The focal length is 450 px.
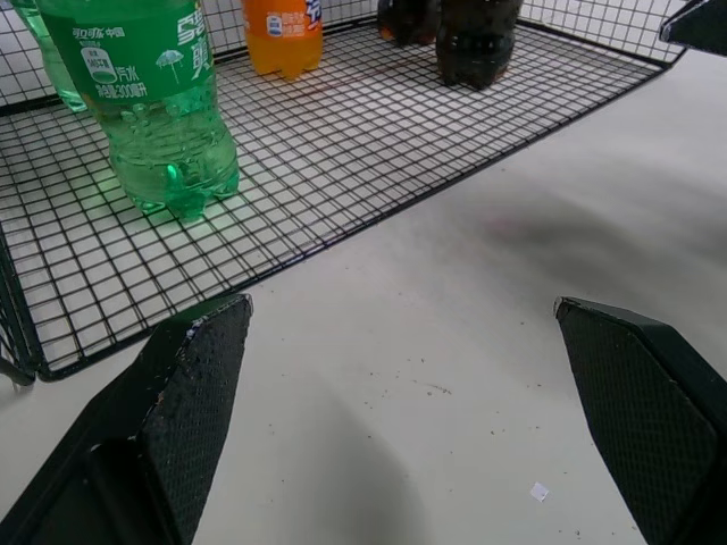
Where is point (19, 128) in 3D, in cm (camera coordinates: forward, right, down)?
(30.6, -23.7, -10.1)

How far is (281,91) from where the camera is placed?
34.4cm

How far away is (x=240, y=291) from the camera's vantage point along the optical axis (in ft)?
0.660

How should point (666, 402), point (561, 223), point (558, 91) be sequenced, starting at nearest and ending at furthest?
point (666, 402) → point (561, 223) → point (558, 91)

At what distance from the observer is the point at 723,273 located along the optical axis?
7.91 inches

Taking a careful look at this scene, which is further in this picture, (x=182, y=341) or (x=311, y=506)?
(x=311, y=506)

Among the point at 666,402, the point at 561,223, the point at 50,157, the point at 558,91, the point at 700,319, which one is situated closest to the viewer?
the point at 666,402

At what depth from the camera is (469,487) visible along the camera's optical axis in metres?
0.136

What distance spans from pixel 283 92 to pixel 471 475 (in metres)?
0.302

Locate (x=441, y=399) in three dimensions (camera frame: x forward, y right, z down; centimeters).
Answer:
(15.9, 2.8, 4.4)

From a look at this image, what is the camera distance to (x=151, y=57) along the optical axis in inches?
7.01

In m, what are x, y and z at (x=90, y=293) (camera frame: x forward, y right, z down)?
(0.200, -0.123, 0.008)

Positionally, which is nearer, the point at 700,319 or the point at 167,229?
the point at 700,319

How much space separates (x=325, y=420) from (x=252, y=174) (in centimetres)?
16.8

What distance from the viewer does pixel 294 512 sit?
0.429 feet

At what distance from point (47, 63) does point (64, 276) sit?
0.596 ft

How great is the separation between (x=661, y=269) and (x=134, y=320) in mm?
235

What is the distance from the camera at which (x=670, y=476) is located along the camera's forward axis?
0.064 m

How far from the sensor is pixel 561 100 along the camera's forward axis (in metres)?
0.336

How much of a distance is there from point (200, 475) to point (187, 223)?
7.38 inches

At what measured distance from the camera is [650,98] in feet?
1.099

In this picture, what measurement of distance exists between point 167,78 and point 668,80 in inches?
14.85

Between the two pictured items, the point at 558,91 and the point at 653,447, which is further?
the point at 558,91
